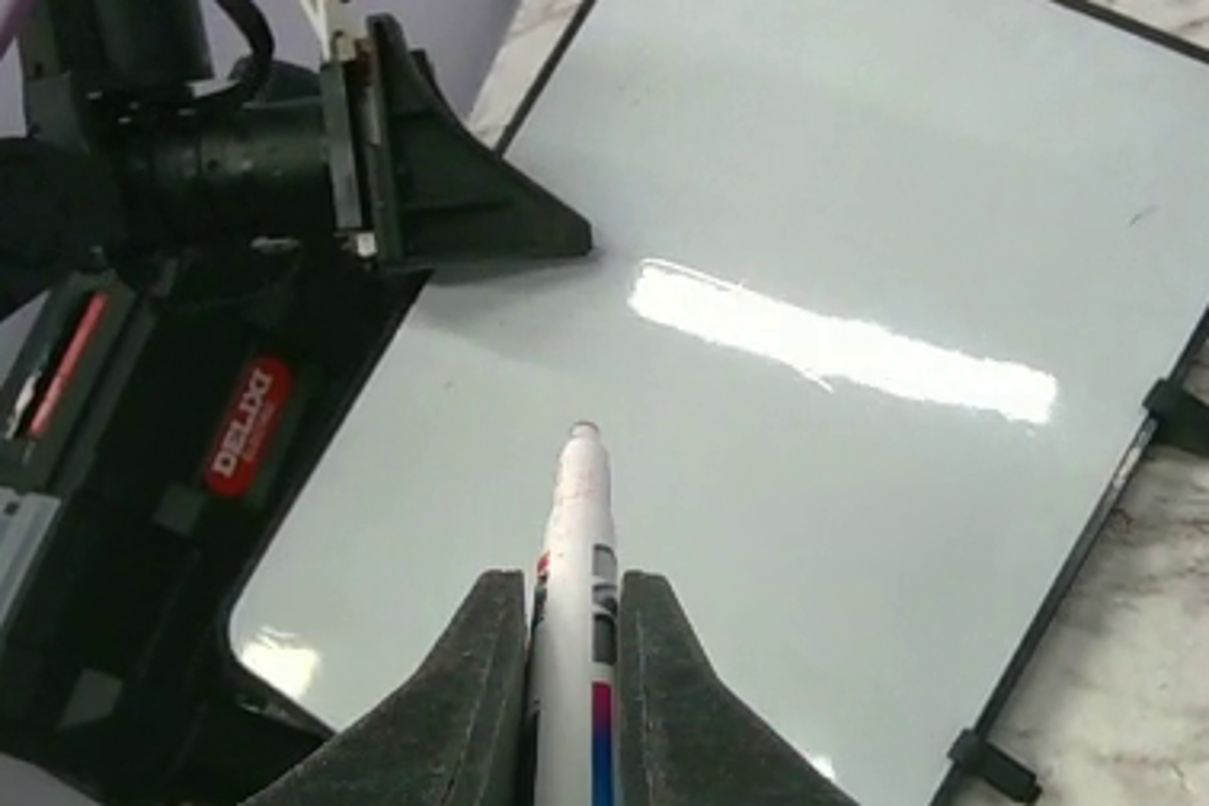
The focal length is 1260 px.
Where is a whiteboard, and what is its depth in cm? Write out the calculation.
Pixel: (922, 209)
Edges: (563, 266), (1074, 558)
Apparent span = sqrt((1074 - 563)**2 + (558 - 266)**2) = 589 px
True span ~ 24.0 cm
Depth = focal length * true span / apparent span = 1260 * 24.0 / 589 = 51.3 cm
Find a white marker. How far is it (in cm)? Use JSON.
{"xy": [580, 574], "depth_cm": 14.2}
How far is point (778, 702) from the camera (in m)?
0.48
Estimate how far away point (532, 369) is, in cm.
53.7
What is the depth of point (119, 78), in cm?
50.2
